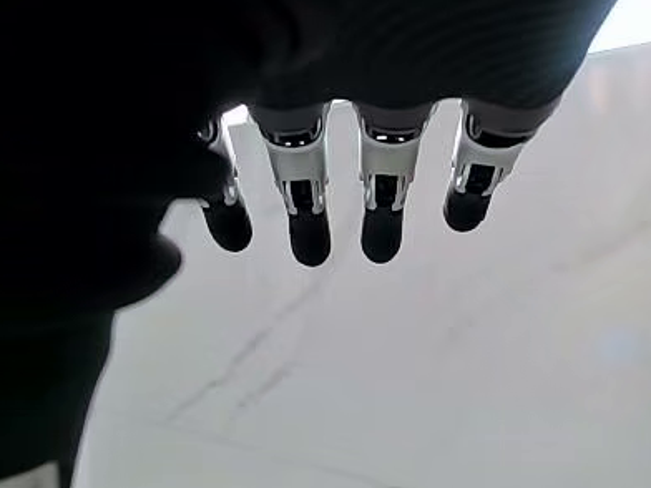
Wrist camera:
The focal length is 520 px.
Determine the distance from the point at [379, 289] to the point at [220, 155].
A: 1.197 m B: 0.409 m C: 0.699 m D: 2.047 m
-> C
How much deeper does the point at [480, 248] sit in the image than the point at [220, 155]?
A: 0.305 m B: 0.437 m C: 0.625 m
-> C
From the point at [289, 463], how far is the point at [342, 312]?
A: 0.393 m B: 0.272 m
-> B
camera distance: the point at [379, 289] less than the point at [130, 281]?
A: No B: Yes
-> A
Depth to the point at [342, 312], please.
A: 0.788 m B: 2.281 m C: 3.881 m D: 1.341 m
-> A
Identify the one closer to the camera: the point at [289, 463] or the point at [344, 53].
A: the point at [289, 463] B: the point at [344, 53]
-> B
